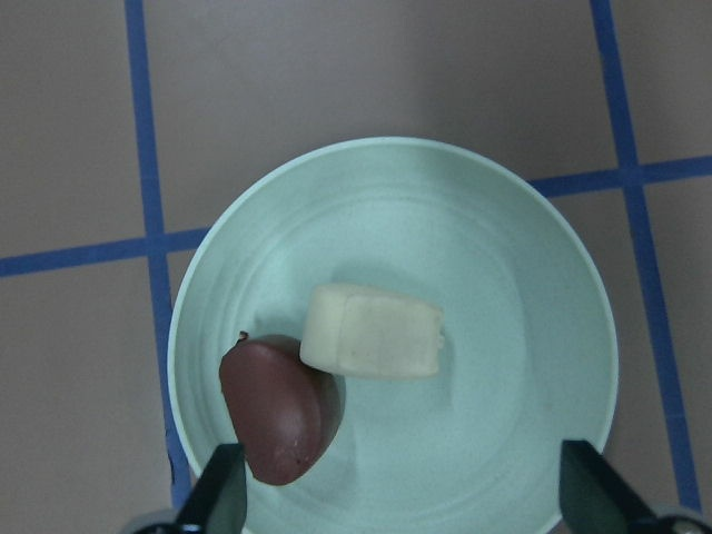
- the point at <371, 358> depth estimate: 20.8 cm.
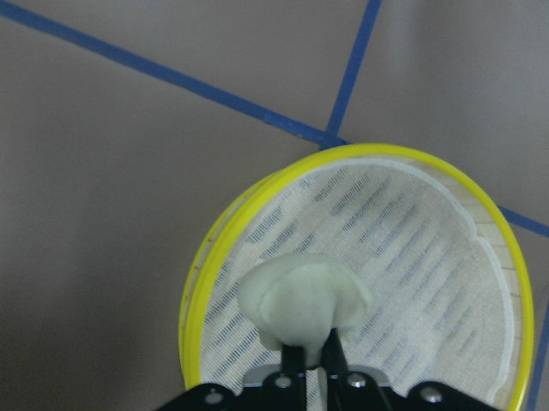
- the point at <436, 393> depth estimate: 10.4 cm.
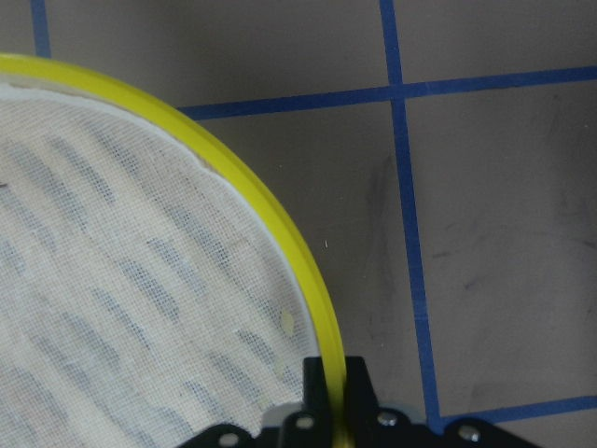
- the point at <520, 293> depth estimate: 31.1 cm.
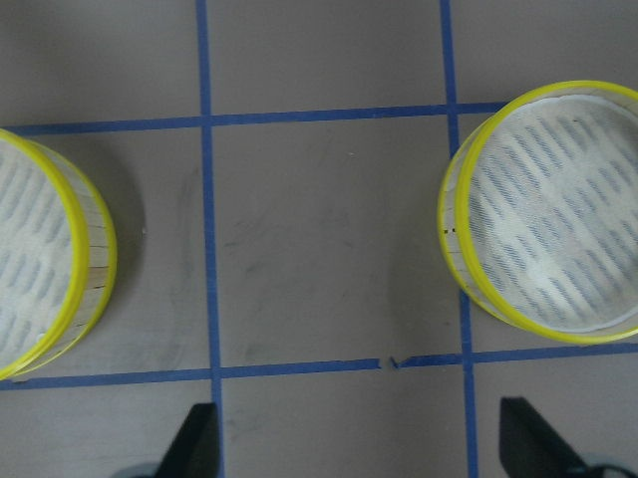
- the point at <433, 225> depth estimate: 44.4 cm.
